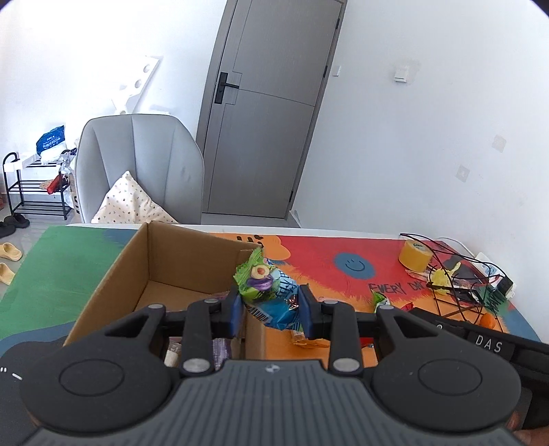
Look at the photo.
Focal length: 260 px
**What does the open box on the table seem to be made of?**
It seems to be made of cardboard.

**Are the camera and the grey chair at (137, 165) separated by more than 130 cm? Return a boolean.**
False

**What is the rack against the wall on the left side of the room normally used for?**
Holding or storing things

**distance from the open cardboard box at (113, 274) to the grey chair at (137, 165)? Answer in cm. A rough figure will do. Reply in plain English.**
The real-world distance between the open cardboard box at (113, 274) and the grey chair at (137, 165) is approximately 69 cm.

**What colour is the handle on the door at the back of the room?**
The door handle is black.

